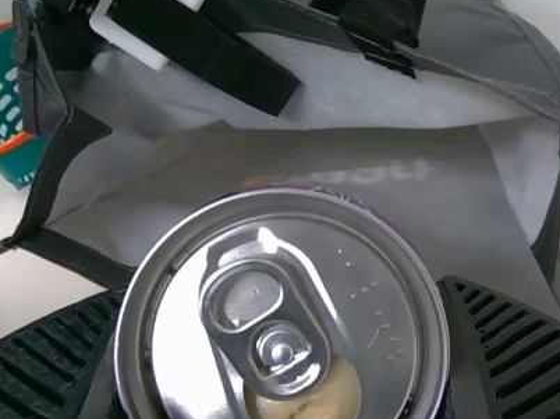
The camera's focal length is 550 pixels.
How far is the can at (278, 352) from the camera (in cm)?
9.1
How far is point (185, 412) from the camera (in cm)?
9.0
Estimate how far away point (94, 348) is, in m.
0.093
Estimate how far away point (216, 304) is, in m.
0.087
